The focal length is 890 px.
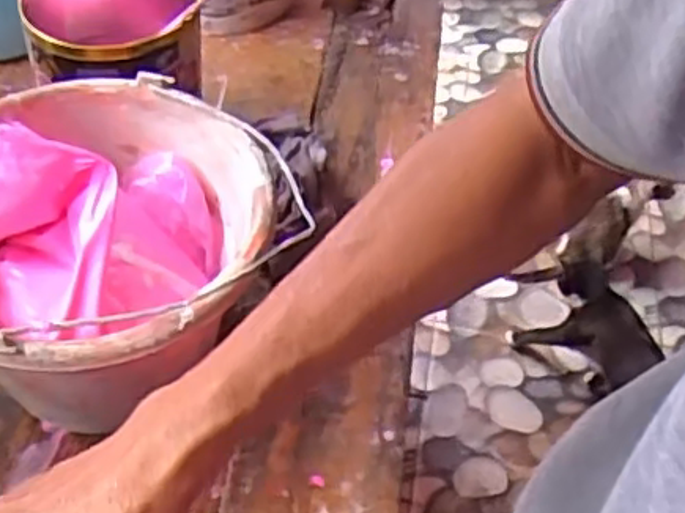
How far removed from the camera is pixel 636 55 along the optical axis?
1.054 ft

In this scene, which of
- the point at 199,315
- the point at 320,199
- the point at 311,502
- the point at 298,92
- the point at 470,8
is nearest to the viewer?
the point at 199,315

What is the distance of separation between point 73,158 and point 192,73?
264 mm

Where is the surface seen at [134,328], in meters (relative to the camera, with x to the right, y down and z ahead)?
(-0.119, 0.040, 0.503)

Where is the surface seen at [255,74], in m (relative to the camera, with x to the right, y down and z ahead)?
(-0.094, -0.195, 0.933)

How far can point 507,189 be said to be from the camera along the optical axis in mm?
383

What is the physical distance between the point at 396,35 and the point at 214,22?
20.5 cm

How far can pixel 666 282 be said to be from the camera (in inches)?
69.27

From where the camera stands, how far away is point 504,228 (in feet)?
1.284

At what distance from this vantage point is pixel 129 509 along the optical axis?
13.50 inches

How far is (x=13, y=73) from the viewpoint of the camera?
880 millimetres

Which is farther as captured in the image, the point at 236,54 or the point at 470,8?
the point at 470,8

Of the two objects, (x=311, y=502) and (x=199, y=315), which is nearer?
(x=199, y=315)

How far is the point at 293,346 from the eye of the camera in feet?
1.191

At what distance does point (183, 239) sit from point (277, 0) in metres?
0.422

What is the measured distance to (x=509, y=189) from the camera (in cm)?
38.4

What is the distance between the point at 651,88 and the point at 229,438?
206mm

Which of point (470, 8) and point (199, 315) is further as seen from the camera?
point (470, 8)

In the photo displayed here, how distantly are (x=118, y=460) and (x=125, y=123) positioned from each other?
0.366m

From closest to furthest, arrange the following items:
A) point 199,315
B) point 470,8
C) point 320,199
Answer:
point 199,315
point 320,199
point 470,8

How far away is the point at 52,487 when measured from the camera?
36.1 centimetres

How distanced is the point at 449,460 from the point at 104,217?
109.8 centimetres

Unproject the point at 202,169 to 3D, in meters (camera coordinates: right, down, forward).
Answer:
(-0.105, -0.066, 0.653)
